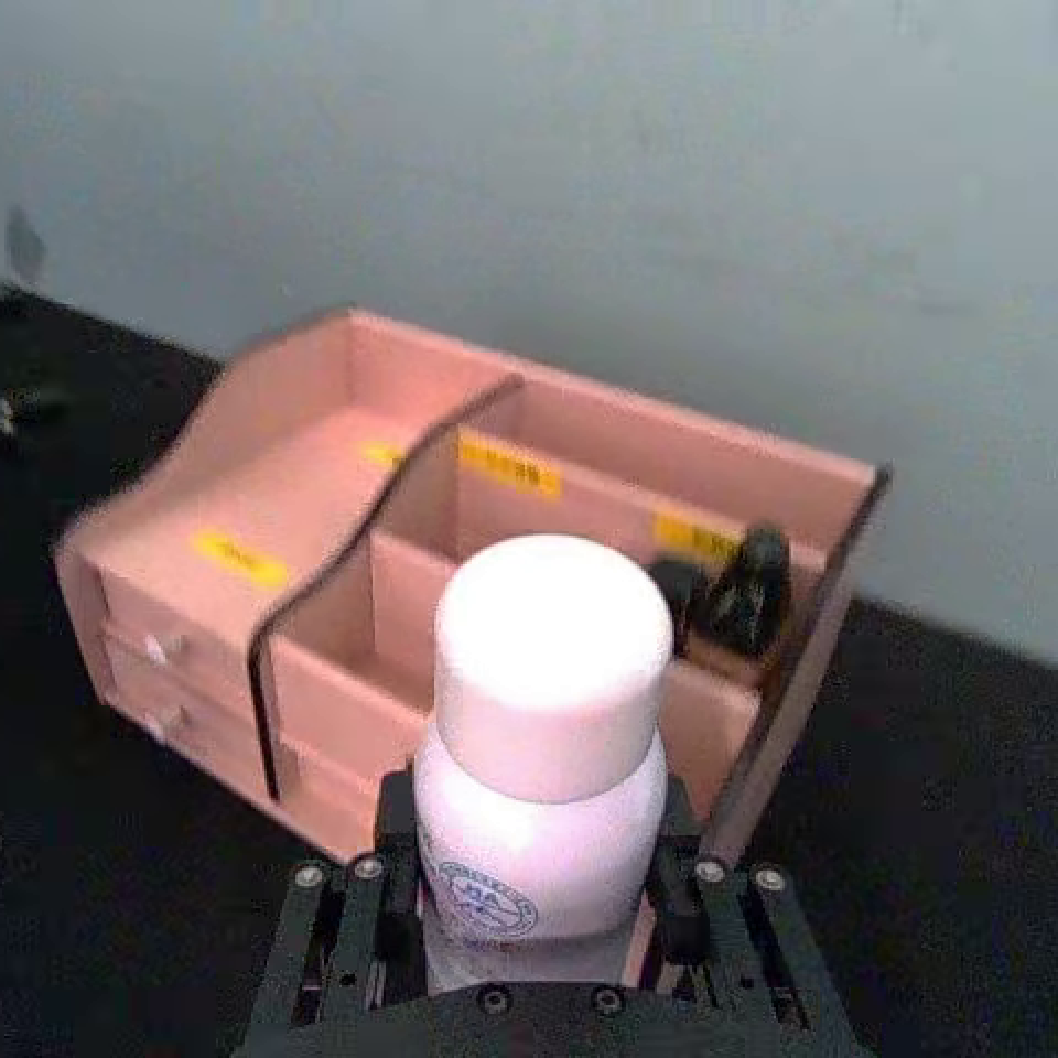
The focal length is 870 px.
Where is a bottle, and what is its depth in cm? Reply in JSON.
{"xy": [538, 761], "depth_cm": 11.6}
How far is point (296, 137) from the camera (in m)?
0.570
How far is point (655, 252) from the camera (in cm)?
47.2
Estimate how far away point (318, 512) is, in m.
0.392
